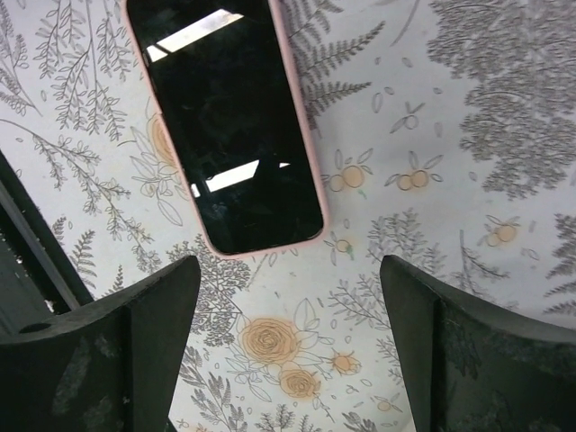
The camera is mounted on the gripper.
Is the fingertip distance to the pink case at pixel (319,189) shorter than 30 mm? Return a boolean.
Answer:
False
